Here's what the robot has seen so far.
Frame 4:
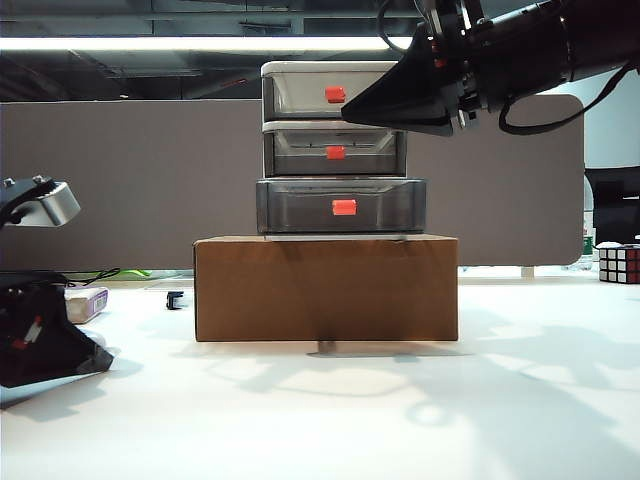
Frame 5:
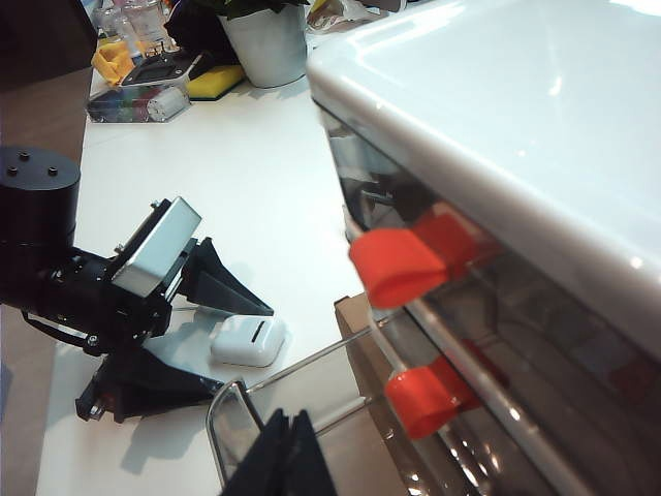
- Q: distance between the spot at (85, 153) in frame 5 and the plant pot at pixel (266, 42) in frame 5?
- Approximately 379 mm
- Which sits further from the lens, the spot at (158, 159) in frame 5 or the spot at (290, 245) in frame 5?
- The spot at (158, 159) in frame 5
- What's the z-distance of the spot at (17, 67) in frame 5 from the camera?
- Approximately 3025 mm
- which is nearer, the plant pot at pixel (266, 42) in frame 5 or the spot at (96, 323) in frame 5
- The spot at (96, 323) in frame 5
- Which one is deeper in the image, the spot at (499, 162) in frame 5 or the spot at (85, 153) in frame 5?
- The spot at (85, 153) in frame 5
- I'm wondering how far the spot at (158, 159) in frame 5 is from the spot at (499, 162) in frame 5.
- Approximately 759 mm
